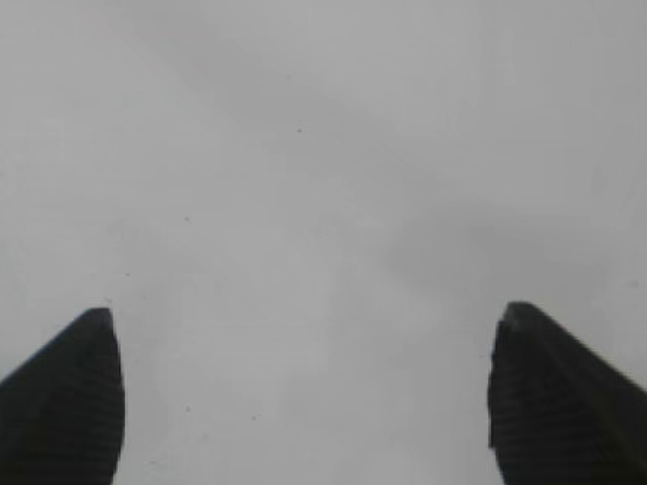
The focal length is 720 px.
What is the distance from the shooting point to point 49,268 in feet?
0.94

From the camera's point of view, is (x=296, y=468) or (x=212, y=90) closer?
(x=212, y=90)

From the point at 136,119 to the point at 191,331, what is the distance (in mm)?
89

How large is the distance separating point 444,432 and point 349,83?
0.16 metres

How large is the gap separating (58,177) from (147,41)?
0.209ft

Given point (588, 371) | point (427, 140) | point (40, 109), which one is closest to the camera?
point (588, 371)

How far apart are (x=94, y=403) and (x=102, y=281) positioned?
0.20 m

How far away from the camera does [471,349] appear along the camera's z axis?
0.32 m

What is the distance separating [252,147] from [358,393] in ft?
0.38

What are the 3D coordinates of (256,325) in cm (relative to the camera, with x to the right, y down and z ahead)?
(-2.8, 3.4, 30.5)

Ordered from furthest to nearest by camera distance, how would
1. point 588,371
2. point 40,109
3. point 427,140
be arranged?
point 427,140
point 40,109
point 588,371

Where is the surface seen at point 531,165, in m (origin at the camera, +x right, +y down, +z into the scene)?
(0.090, -0.034, 0.313)

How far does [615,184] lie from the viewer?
1.051ft

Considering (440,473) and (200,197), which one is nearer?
(200,197)

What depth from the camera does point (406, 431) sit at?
0.32 meters

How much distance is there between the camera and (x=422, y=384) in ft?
1.05

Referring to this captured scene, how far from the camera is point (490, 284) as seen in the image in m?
0.32

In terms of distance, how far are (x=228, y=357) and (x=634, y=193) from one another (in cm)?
19.1

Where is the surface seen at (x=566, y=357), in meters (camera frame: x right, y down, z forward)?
(0.033, 0.015, 0.100)

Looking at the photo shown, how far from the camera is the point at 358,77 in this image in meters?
0.29

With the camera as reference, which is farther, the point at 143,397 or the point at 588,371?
the point at 143,397

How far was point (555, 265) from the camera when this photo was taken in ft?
1.06

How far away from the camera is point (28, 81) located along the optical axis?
0.27 metres
